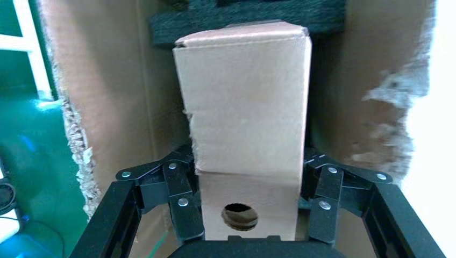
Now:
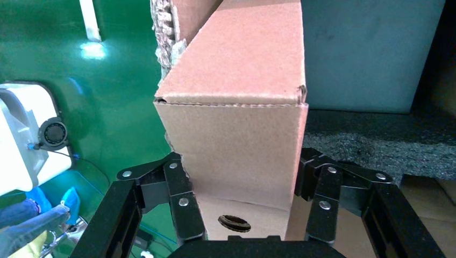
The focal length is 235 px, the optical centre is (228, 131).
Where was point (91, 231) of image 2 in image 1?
on the gripper
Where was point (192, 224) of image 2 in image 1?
on the gripper
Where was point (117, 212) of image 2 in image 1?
on the gripper
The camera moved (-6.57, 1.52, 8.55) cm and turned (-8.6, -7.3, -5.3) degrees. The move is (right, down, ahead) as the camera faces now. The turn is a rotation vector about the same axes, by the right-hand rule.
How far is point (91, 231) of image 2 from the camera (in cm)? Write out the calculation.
Match in image 1: it moves with the camera, so can't triangulate
Estimated depth: about 8.4 cm
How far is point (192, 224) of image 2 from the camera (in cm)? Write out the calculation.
Match in image 1: it moves with the camera, so can't triangulate
Estimated depth: about 8.6 cm
